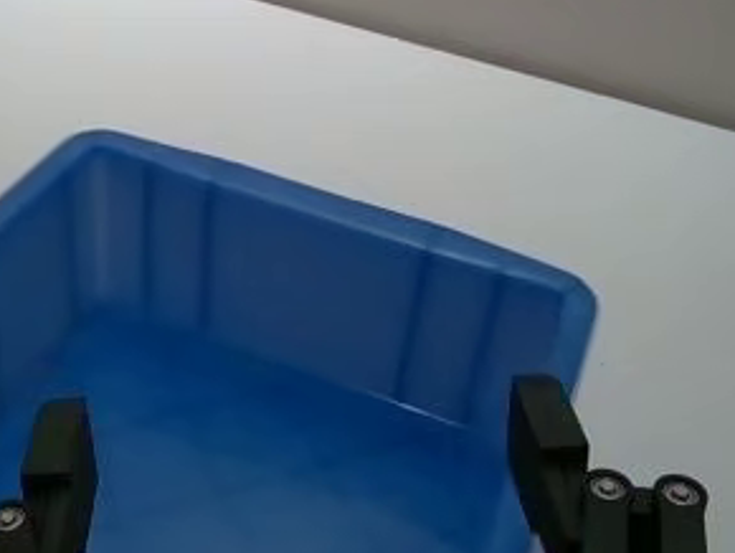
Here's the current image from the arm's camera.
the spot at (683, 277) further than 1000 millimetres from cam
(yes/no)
no
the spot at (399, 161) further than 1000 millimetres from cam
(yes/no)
no
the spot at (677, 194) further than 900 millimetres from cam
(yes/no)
no
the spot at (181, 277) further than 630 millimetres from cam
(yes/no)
no
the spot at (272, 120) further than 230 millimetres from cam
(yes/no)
yes
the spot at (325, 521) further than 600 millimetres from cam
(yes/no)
no
